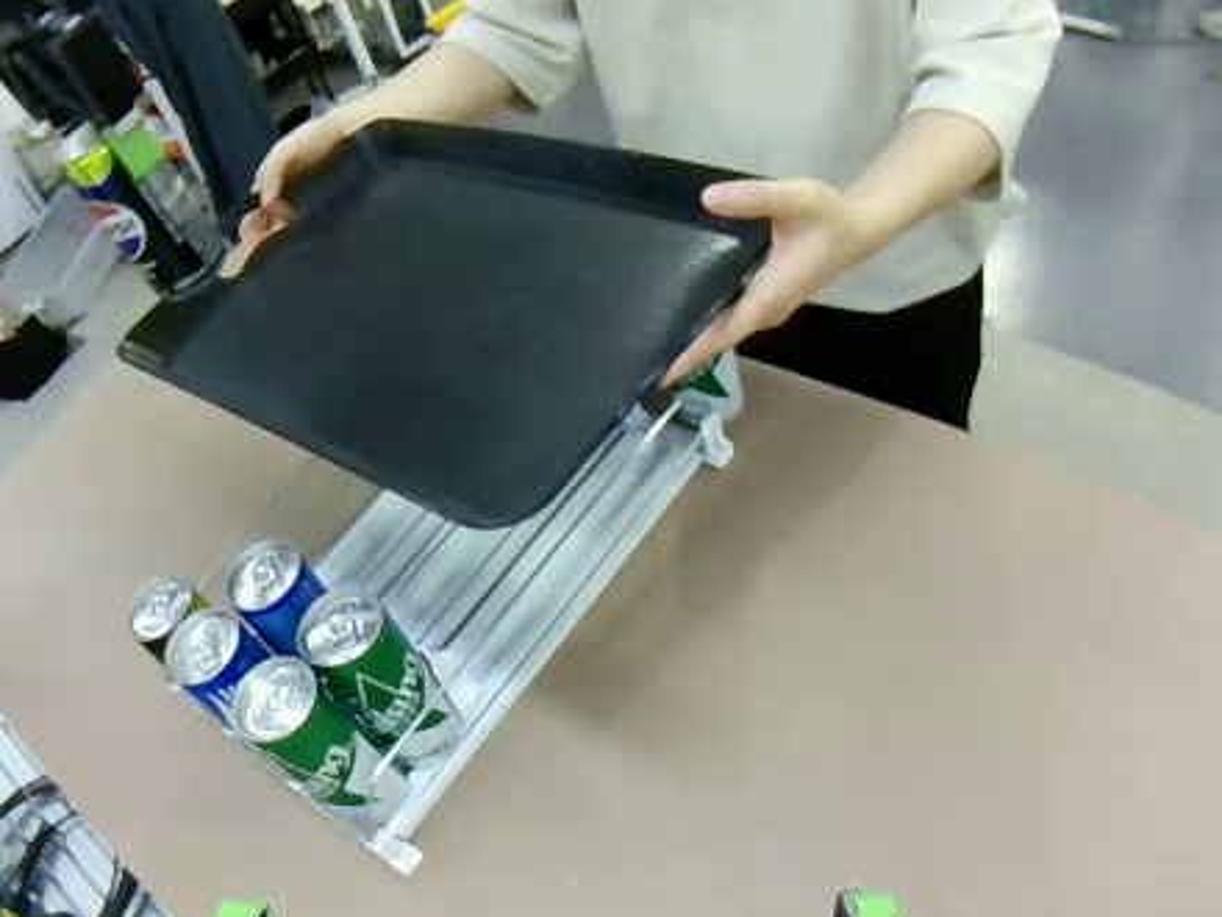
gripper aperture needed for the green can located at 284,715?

0.043m

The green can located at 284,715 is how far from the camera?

0.521m

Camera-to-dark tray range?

0.603m

